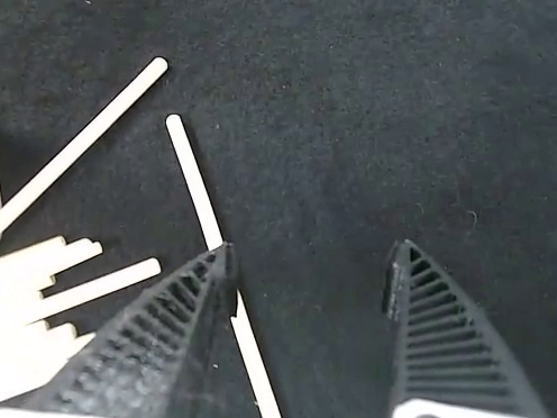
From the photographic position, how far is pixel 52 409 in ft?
0.272

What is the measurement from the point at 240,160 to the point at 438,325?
0.110 metres

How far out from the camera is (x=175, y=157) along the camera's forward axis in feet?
0.640

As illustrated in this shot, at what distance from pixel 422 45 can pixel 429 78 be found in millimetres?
14

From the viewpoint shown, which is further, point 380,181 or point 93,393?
point 380,181

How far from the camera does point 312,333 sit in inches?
6.97

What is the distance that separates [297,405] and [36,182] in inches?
4.99

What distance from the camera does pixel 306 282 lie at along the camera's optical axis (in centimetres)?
18.1

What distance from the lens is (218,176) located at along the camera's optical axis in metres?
0.192

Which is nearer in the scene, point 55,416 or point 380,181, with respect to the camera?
point 55,416

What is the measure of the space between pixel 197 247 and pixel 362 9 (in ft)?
0.378

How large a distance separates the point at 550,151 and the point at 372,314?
86mm

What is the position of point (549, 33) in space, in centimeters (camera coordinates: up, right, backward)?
(6.7, 10.3, -19.5)

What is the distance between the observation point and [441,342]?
9.8 centimetres

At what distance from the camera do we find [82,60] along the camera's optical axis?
209 mm

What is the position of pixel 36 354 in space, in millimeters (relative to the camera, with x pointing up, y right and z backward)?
(-50, -83, -176)

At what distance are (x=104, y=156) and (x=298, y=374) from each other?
109 mm

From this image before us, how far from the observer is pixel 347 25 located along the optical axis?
20.3cm

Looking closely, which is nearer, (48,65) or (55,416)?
(55,416)

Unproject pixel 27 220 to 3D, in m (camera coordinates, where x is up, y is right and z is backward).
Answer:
(-0.004, -0.096, -0.194)

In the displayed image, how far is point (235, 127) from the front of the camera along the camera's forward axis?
0.197 metres
